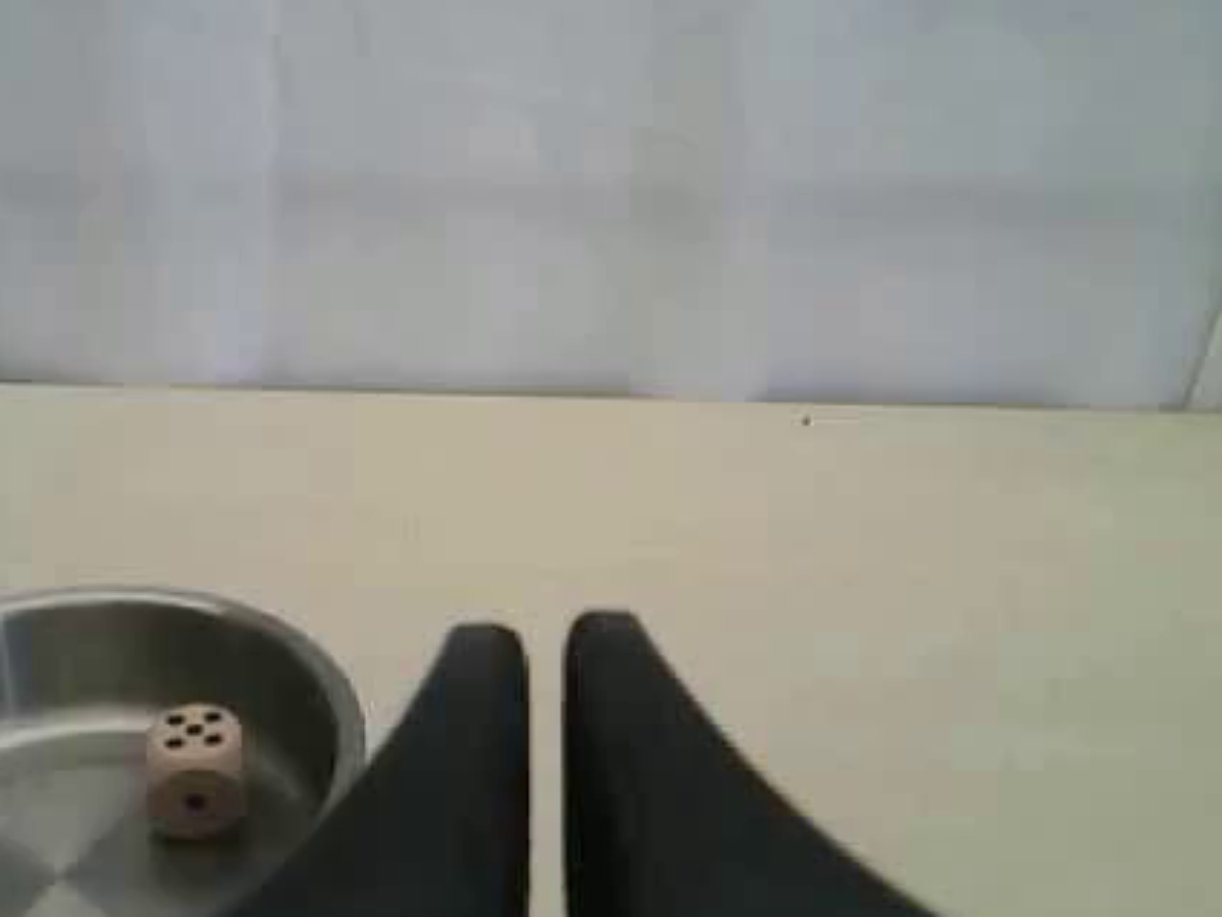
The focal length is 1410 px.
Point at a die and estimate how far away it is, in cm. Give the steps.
Pixel: (194, 791)
Endpoints: (196, 705), (196, 837)
Apparent span = 837 − 705 = 132 px
True span ≈ 3.9 cm
Depth = focal length × true span / apparent span = 1410 × 3.9 / 132 = 41.7 cm
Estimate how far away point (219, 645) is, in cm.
46.8
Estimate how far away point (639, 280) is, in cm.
71.1
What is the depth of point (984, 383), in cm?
73.0
